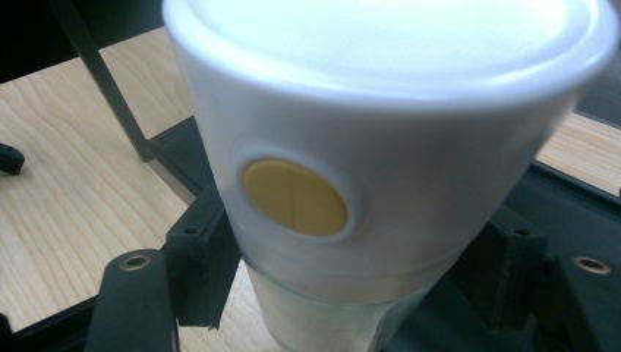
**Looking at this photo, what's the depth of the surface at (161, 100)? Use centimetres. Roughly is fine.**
The depth of the surface at (161, 100) is 33 cm.

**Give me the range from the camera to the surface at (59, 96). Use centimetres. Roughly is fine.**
Measured from the camera, the surface at (59, 96) is 35 cm away.

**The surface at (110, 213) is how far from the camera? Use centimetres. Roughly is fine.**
The camera is separated from the surface at (110, 213) by 24 cm.

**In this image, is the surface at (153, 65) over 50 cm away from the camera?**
no

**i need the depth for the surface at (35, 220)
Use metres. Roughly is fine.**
The depth of the surface at (35, 220) is 0.24 m.

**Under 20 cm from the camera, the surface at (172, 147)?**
no

